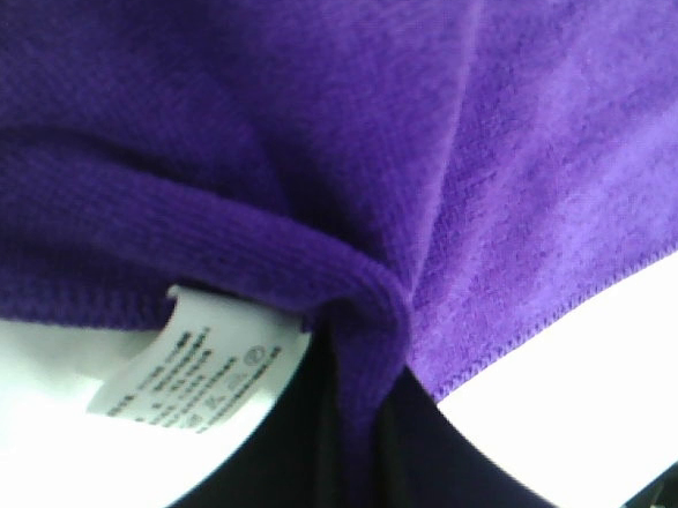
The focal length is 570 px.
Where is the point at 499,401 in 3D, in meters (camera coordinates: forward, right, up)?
(0.159, 0.044, -0.040)

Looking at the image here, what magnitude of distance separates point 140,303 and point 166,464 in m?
0.04

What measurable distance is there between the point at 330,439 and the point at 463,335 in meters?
0.07

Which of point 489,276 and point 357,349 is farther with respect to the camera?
point 489,276

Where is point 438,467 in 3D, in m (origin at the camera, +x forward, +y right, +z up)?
(0.073, 0.012, -0.026)

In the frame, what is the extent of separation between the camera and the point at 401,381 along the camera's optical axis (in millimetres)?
96

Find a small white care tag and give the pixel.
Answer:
[194, 372]

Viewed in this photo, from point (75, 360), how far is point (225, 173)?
0.04 m

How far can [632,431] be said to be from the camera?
0.21 metres

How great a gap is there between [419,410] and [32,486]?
0.223 feet

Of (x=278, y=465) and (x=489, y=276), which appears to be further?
(x=489, y=276)

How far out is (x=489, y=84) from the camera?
0.12 metres

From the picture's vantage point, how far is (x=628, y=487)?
232mm

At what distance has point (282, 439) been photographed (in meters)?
0.08

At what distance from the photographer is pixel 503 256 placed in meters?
0.14

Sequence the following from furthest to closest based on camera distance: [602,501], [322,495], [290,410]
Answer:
[602,501]
[290,410]
[322,495]

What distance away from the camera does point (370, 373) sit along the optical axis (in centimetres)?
10.0

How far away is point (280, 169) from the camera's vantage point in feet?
0.32
